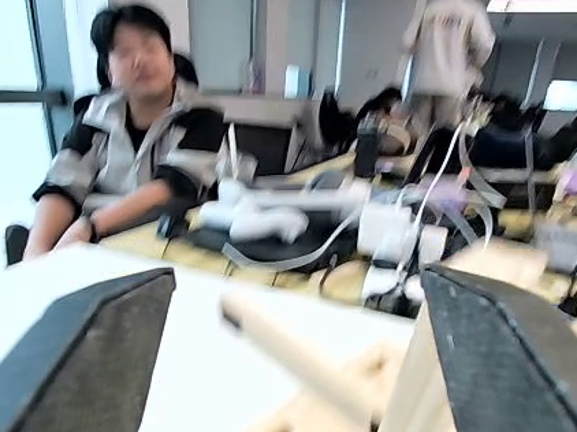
Give an estimate of the distance between the point at (x=553, y=212) and the point at (x=253, y=207). I need it in inches. Tell me briefly. -> My estimate is 35.2 inches.
distance camera the point at (x=553, y=212)
I need it in inches. Tell me briefly. -> The point at (x=553, y=212) sits about 45.3 inches away.
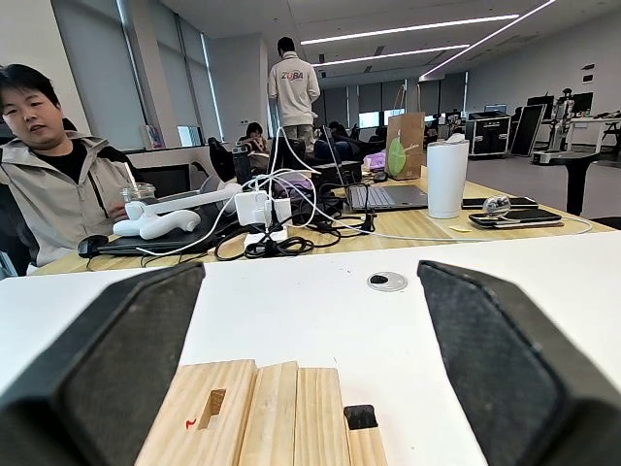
Give an estimate of the distance between the lidded tumbler at (x=448, y=180) and the point at (x=398, y=165). I need it in inches. Tell me briefly. -> My estimate is 25.9 inches.
distance camera the lidded tumbler at (x=448, y=180)
I need it in inches. Tell me briefly. -> The lidded tumbler at (x=448, y=180) sits about 26.1 inches away.
